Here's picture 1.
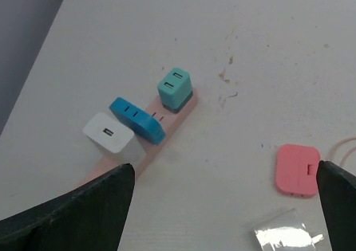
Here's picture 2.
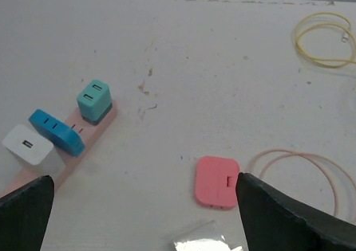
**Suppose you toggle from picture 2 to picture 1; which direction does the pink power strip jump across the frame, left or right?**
right

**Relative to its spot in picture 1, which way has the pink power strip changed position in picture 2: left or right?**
left

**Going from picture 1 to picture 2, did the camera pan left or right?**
right

